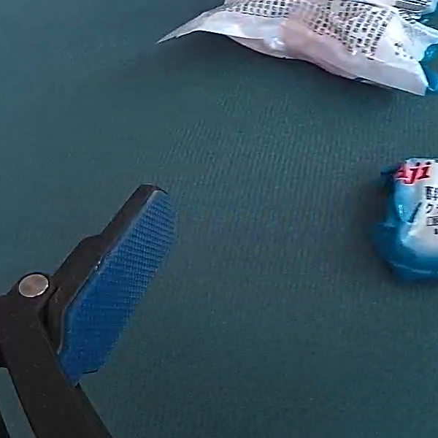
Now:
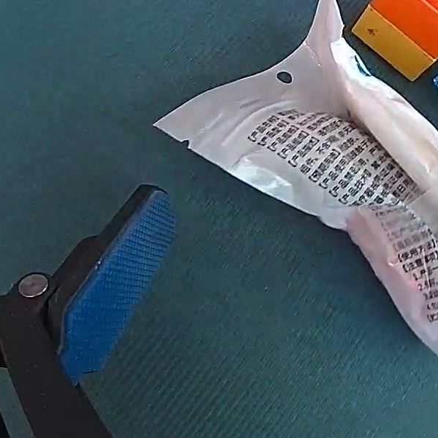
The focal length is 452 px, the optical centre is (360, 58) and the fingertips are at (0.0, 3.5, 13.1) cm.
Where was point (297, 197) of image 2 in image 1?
[244, 29]
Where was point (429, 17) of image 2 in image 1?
out of view
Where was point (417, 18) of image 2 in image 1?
out of view
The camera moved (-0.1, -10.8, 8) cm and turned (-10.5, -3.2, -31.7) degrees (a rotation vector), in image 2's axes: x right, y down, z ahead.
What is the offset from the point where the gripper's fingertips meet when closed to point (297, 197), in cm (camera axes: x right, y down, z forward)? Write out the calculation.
In image 1: (244, 29)
Lens distortion: small
Corrected for the turn = (244, 29) rotated by (10.5, 3.2, 31.7) degrees = (321, -103)
Shift in y = -103 - 197 = -300 px
Pixels from centre = -103 - 58 = -161 px
Depth = (focal length · move down - pixels from centre · move ahead) / shift = (452 · (-10.8) - (-161) · 8) / (-300) = (-4881.6 - (-1288)) / (-300) = -3593.6 / (-300) = 12.0 cm
Right of the camera ≈ -1.7 cm
Down from the camera ≈ 3.9 cm
From the fingertips = (right, down, depth) - fingertips = (-1.7, 3.9, 12.0) - (0.0, 3.5, 13.1) = (-1.7, 0.4, -1.1) cm
Between the fingers? yes
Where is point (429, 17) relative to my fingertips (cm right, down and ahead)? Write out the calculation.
In image 1: out of view, so can't triangulate
Depth ≈ 15.0 cm
Right of the camera = (x - centre x) · depth / focal length = (429 - 360) · 15.0 / 452 = 2.3 cm
Down from the camera = (y - centre y) · depth / focal length = (17 - 58) · 15.0 / 452 = -1.4 cm
From the fingertips = (right, down, depth) - fingertips = (2.3, -1.4, 15.0) - (0.0, 3.5, 13.1) = (2.3, -4.9, 1.9) cm
Between the fingers? no
